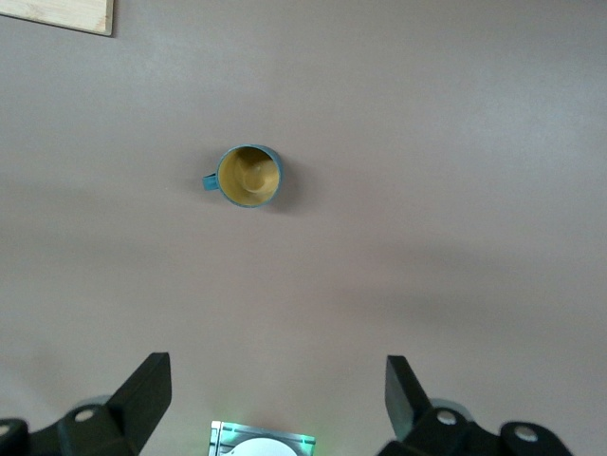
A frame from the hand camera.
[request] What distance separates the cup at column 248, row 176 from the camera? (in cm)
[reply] 56.5 centimetres
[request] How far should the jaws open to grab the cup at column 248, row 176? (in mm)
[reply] 100 millimetres
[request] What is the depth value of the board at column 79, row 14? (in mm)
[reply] 507 millimetres
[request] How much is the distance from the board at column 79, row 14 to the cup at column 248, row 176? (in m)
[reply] 0.320 metres
